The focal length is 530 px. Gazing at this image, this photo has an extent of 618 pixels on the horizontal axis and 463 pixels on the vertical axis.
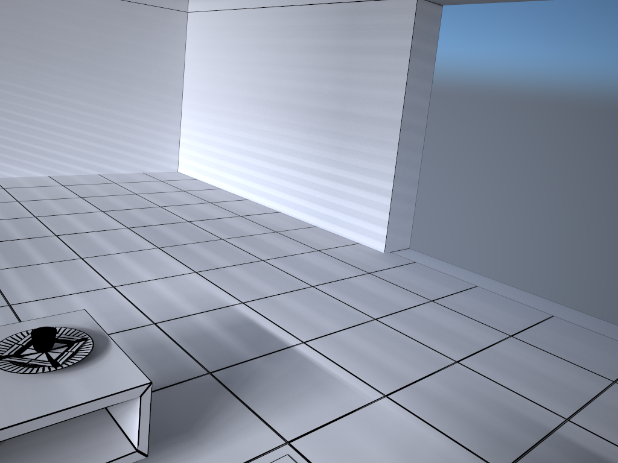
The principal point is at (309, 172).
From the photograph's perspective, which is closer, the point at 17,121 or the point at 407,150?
the point at 407,150

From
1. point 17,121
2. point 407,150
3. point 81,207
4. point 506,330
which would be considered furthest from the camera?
point 17,121

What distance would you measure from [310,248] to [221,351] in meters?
2.00

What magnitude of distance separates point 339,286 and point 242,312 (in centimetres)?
87

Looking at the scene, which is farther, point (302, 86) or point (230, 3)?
point (230, 3)

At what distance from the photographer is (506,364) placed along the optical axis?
2966 millimetres

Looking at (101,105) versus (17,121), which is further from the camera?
(101,105)

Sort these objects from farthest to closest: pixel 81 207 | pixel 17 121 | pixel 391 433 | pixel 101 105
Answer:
1. pixel 101 105
2. pixel 17 121
3. pixel 81 207
4. pixel 391 433

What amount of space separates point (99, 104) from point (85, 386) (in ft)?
18.3

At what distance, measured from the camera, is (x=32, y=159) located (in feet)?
20.8

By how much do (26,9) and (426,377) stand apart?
5771 mm

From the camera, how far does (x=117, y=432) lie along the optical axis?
1.88 m

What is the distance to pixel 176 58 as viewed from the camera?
7289 mm

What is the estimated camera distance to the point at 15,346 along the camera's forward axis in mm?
1868

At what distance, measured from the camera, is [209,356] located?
2728 mm

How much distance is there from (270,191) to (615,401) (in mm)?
3978

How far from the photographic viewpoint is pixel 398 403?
2.49m

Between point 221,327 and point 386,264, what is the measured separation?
1.83 meters

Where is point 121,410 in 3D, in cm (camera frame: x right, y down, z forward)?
(-67, 85, 189)

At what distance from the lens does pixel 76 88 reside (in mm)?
6509

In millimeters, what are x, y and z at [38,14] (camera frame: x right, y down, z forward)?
(-3089, -1812, 6083)

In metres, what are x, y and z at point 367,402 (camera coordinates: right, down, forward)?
(0.27, 1.07, 2.47)

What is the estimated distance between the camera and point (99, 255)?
13.1 ft
